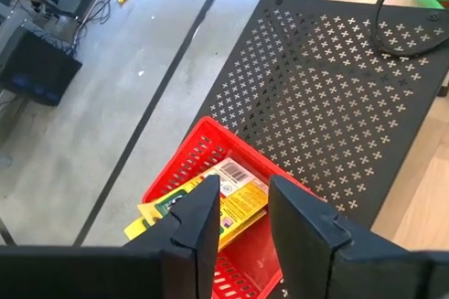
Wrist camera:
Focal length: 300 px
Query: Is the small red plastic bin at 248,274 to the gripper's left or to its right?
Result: Right.
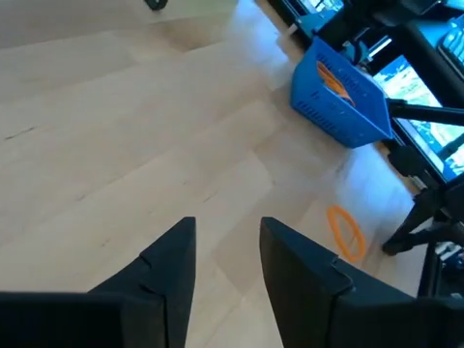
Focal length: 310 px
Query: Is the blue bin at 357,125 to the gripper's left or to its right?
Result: Right.
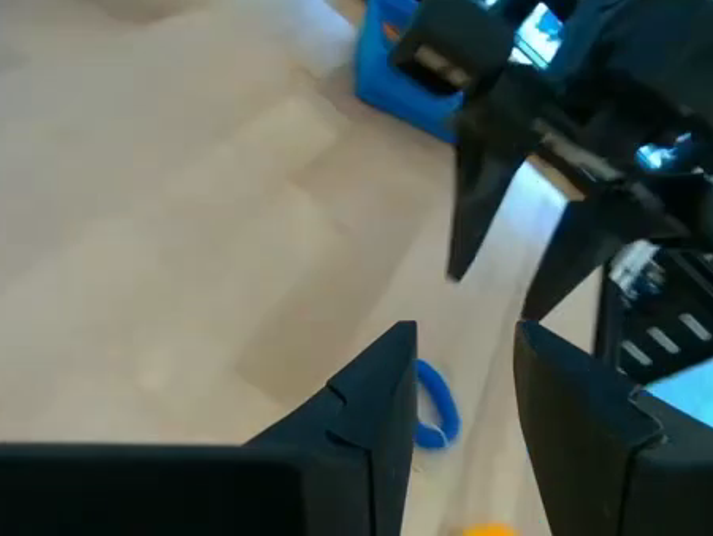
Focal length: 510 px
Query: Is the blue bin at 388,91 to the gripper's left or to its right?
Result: Left.
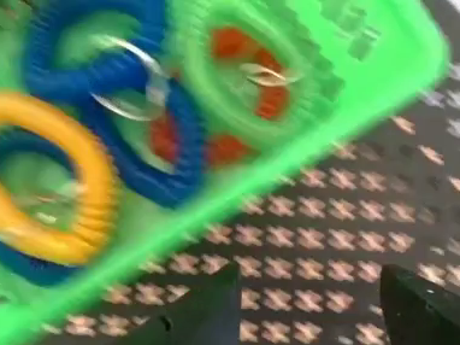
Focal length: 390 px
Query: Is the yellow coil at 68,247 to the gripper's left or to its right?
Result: Left.
